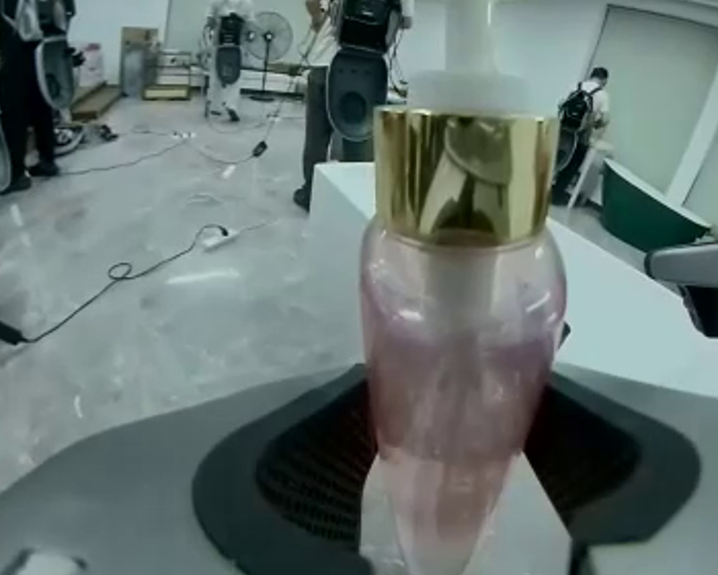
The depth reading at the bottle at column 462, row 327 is 0.06 m.
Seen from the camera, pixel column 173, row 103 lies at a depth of 3.60 m.
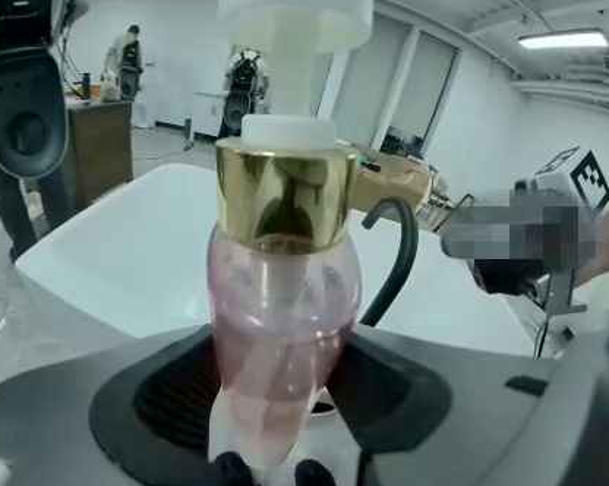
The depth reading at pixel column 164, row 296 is 0.37 m.
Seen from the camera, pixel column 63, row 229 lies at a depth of 0.36 m.
